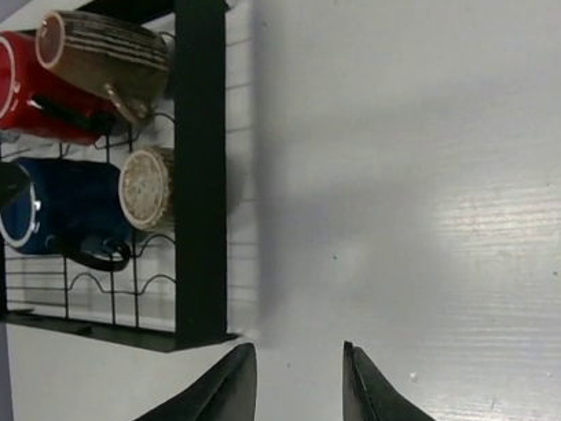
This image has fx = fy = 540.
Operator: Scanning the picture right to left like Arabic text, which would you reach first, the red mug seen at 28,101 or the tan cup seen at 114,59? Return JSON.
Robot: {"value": "the tan cup"}
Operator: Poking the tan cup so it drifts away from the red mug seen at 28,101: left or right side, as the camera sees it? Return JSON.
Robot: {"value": "left"}
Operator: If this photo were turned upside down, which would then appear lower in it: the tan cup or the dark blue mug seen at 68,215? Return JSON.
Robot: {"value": "the tan cup"}
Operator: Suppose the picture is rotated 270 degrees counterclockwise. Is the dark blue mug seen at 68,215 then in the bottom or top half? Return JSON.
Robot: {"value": "top"}
